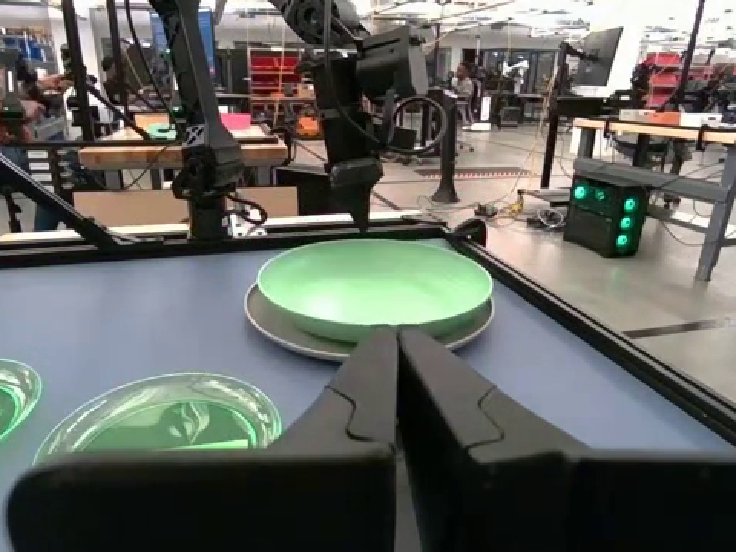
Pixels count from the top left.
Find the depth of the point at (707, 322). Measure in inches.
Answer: ~104.5 in.
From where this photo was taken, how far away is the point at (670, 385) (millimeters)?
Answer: ~412 mm.
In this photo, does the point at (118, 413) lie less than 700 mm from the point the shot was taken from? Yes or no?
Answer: Yes.
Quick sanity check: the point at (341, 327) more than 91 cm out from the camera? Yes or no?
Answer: No.
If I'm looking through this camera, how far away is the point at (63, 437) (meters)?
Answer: ~0.334 m.
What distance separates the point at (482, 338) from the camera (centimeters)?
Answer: ~49.1 cm.
